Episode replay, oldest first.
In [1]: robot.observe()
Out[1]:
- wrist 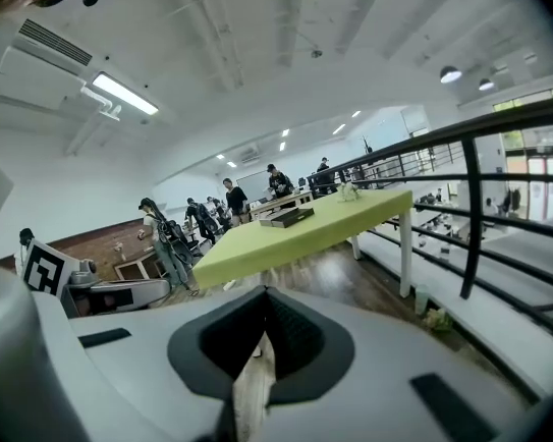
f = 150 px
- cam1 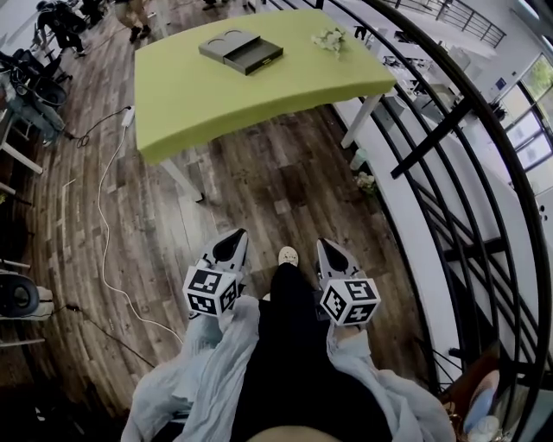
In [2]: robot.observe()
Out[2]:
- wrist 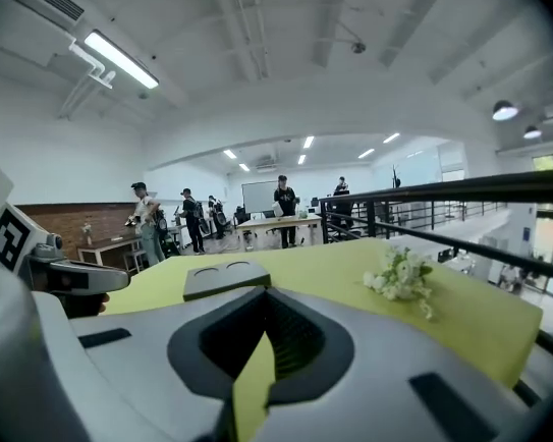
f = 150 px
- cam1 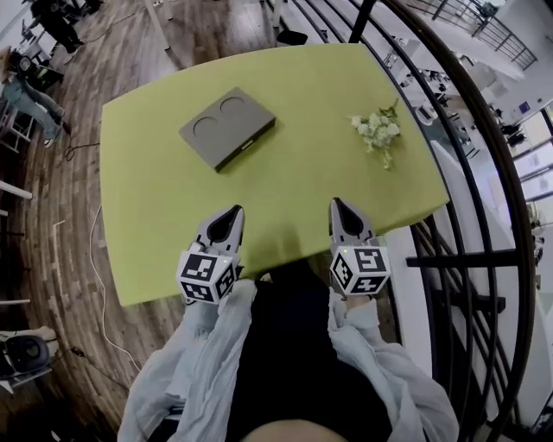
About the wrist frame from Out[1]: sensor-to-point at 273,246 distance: 0.67 m
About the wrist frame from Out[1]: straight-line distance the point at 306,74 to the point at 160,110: 3.21 m
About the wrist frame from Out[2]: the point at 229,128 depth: 2.41 m
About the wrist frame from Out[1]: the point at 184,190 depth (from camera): 4.49 m
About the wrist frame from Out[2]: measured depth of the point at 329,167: 5.24 m
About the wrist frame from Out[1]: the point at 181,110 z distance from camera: 2.52 m
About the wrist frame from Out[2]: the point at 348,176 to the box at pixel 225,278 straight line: 5.80 m
